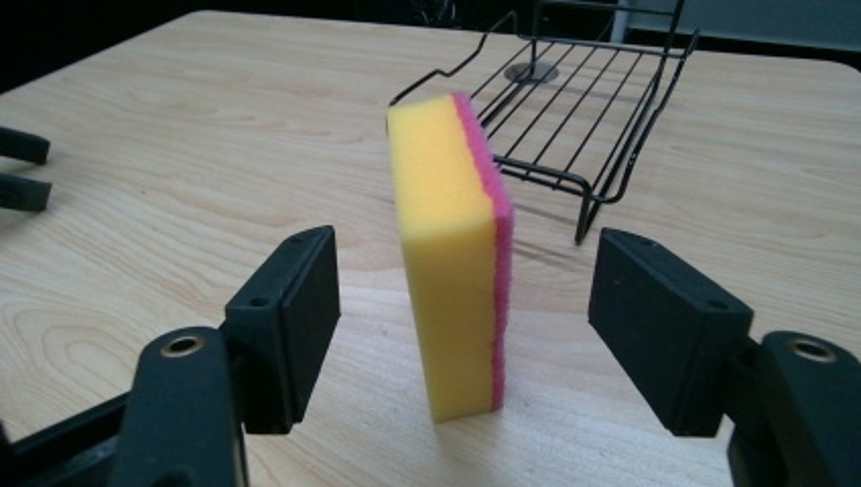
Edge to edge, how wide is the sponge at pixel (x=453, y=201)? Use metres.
0.028
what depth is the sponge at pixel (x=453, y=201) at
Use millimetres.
114
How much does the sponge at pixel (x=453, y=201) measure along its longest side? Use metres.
0.124
